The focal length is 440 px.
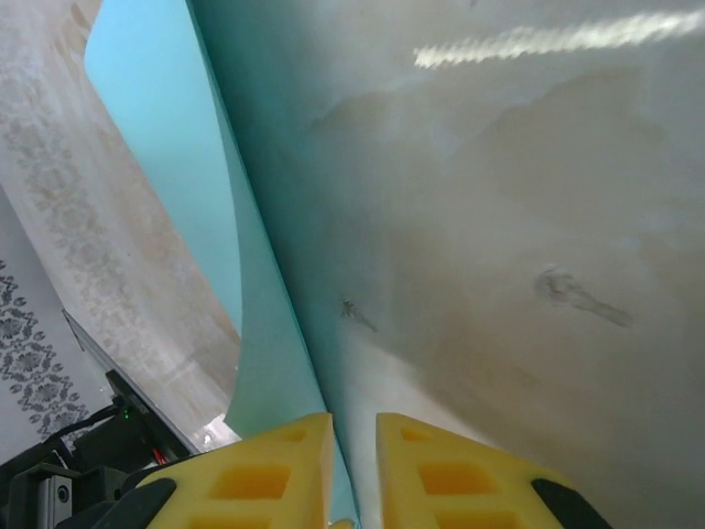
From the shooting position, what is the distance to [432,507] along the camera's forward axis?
57 mm

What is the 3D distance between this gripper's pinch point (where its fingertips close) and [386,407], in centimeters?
2.2

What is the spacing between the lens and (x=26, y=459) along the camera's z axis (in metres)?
0.355

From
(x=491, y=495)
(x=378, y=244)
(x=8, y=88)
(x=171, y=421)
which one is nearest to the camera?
(x=491, y=495)

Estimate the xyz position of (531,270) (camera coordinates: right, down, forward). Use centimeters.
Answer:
(2.8, 0.0, 6.7)

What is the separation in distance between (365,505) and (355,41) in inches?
5.66

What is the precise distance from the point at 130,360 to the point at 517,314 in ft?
1.285

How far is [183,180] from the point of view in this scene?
0.135 meters

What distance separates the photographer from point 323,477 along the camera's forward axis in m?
0.075

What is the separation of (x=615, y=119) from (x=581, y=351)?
0.113ft

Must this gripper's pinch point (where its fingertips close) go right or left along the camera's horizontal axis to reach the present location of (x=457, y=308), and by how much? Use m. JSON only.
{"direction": "right", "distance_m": 0.019}

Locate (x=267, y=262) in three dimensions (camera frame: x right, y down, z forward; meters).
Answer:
(-0.021, -0.002, 0.106)

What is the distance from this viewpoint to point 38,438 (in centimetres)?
65.4

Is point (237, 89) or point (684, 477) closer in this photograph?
point (684, 477)

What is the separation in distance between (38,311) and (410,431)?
707 millimetres

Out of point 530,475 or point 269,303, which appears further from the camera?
point 269,303

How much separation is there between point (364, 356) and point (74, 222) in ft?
0.924

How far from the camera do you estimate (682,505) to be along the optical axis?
0.065 meters

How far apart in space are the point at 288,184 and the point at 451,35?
0.053 m

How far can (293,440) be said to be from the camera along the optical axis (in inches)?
3.09

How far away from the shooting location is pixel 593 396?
0.224 ft

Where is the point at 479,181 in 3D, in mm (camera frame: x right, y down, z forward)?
(20, -14, 67)

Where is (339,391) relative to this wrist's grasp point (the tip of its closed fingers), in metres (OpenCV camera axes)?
(-0.005, 0.001, 0.035)

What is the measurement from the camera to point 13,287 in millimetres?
588

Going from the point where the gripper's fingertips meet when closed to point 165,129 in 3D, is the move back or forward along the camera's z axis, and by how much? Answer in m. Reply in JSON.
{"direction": "forward", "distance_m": 0.033}

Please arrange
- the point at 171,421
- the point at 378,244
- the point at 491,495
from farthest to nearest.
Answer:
1. the point at 171,421
2. the point at 378,244
3. the point at 491,495

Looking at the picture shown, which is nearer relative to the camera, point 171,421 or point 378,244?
point 378,244
